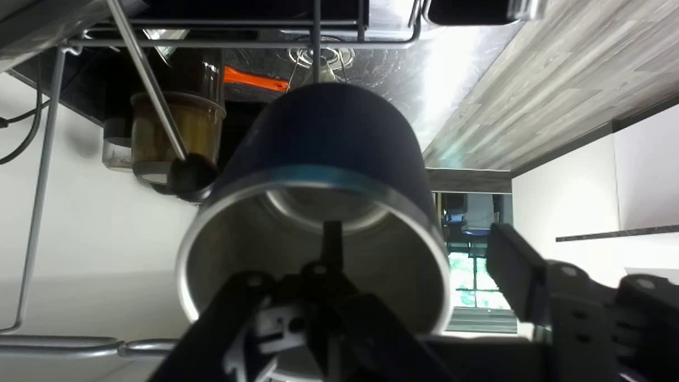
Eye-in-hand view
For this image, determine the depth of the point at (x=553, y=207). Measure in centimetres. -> 413.9 cm
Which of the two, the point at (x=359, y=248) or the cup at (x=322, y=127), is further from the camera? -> The point at (x=359, y=248)
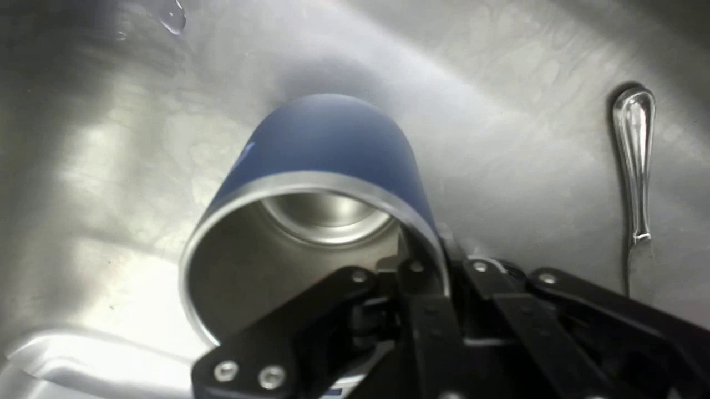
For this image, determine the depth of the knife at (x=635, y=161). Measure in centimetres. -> 25.4 cm
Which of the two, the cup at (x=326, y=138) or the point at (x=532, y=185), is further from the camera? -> The point at (x=532, y=185)
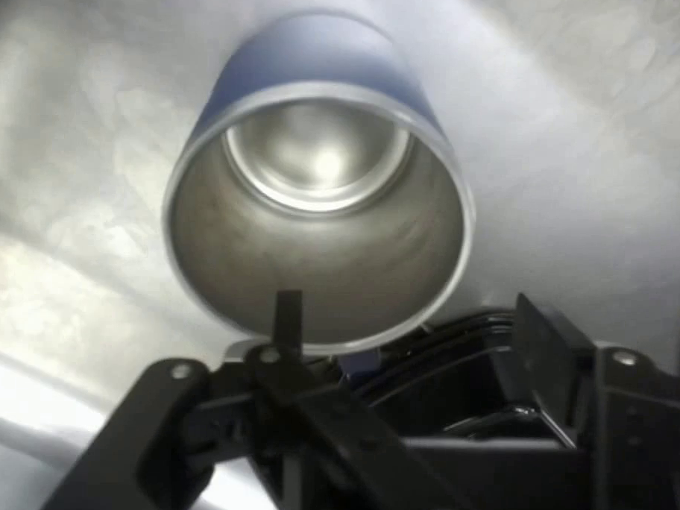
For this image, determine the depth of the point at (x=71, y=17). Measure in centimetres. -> 21.1 cm
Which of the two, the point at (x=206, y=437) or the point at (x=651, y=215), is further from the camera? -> The point at (x=651, y=215)
